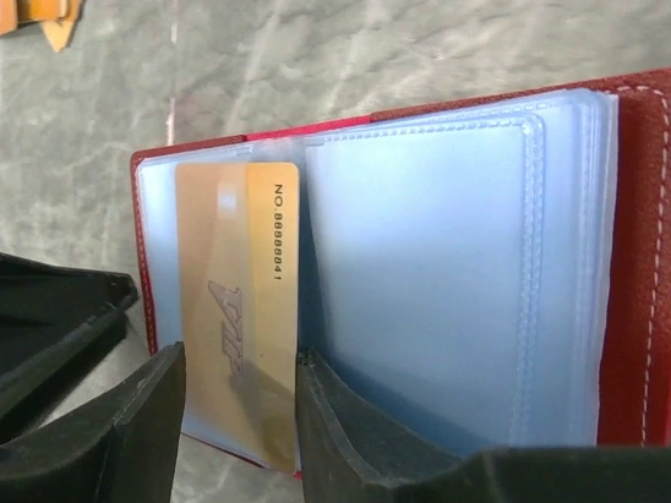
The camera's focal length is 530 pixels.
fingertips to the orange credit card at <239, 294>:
2.1 centimetres
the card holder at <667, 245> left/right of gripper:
Right
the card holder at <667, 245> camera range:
9.0 centimetres
